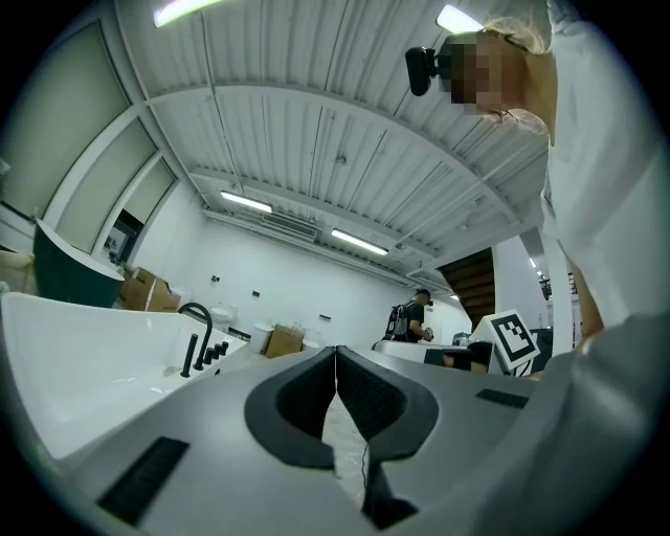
the spot at column 191, row 205 camera depth: 2.93 meters.
camera range to the spot at column 277, row 263: 3.90 meters.
depth to the spot at column 464, row 269: 2.86 meters.
